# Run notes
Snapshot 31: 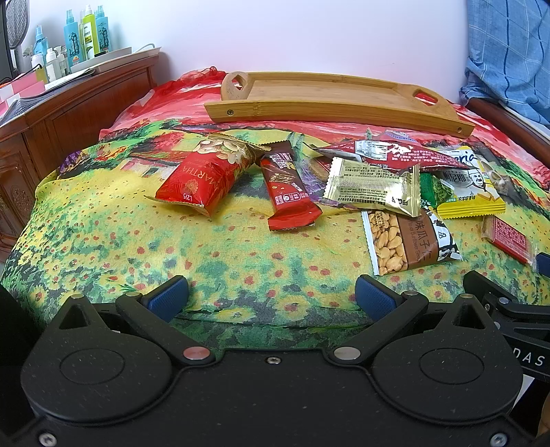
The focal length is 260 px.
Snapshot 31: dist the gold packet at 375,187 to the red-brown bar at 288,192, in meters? around 0.066 meters
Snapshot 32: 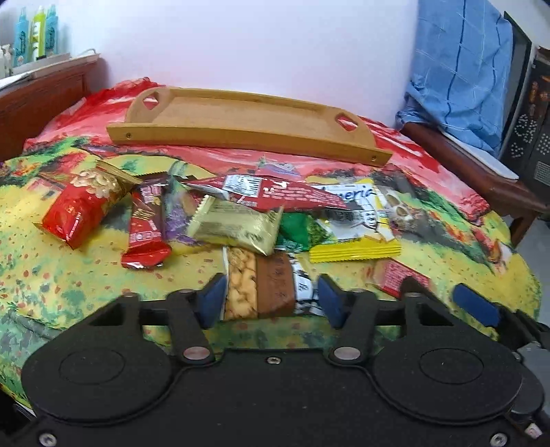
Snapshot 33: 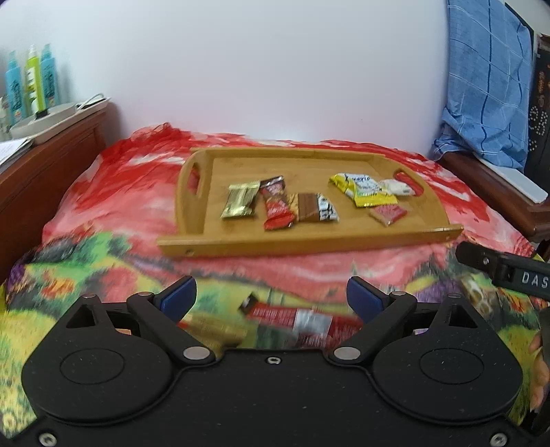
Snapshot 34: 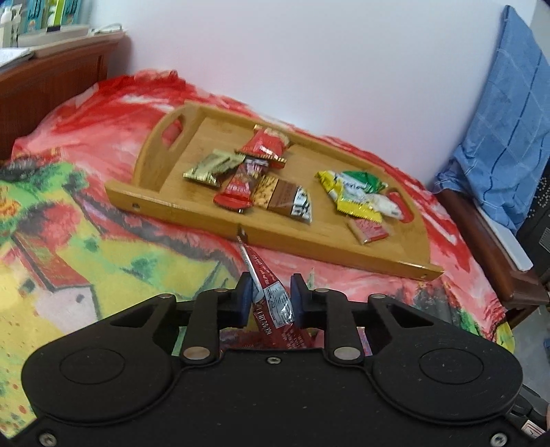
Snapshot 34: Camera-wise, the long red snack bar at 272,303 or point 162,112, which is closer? the long red snack bar at 272,303
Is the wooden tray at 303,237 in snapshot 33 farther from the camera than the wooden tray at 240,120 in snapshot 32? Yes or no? no
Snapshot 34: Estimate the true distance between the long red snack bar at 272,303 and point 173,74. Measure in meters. around 0.604 meters
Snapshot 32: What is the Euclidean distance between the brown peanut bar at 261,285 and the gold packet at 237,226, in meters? around 0.045 meters
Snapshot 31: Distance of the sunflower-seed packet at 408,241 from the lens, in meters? around 0.157 meters
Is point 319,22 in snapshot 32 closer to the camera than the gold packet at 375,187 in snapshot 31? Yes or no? no
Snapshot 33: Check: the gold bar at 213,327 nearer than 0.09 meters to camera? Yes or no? no
